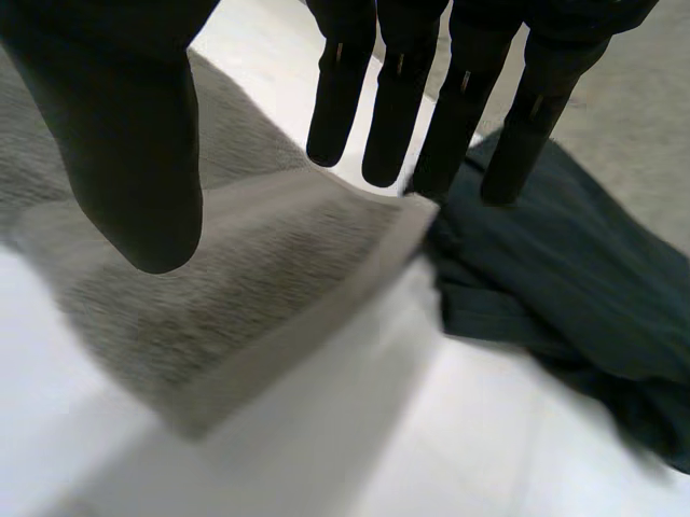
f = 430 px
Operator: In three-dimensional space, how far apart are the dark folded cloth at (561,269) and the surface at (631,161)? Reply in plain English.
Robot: Roughly 44.1 cm in a straight line.
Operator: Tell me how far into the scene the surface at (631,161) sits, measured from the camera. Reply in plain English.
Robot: Approximately 56.3 cm.
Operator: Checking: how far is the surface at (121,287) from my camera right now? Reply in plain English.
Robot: The surface at (121,287) sits about 16.9 cm away.
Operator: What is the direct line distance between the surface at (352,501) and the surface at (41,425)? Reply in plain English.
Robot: Looks like 10.5 cm.
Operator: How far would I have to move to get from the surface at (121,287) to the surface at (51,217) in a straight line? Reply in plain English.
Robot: About 4.4 cm apart.
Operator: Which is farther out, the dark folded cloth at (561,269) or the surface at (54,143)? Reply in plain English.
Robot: Looks like the dark folded cloth at (561,269).
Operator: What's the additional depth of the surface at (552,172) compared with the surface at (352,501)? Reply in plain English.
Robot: My estimate is 15.7 cm.
